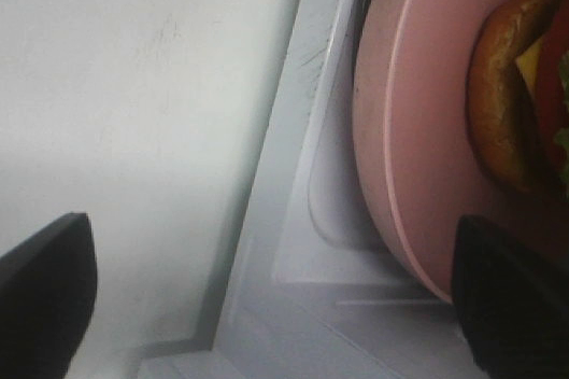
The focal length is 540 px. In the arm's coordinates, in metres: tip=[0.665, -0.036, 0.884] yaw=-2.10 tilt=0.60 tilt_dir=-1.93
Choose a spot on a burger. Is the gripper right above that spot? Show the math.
Burger: pixel (544, 69)
Going straight down, the gripper lands at: (97, 121)
Error right in the image: about 0.157 m
Error up in the image: about 0.020 m
Image right, in the arm's axes = (cos(yaw), sin(yaw)) = (cos(-2.10), sin(-2.10)) = (-0.505, -0.863)
Image up, in the arm's axes = (-sin(yaw), cos(yaw)) = (0.863, -0.505)
Move = error right * image right + error up * image up = 0.157 * (-0.505, -0.863) + 0.020 * (0.863, -0.505) = (-0.062, -0.146) m
Target = tip + move = (0.665, -0.036) + (-0.062, -0.146) = (0.603, -0.182) m
Length of the move = sqrt((-0.062)^2 + (-0.146)^2) = 0.159 m
Lined up (within 0.02 m)? 0.159 >= 0.02, so no
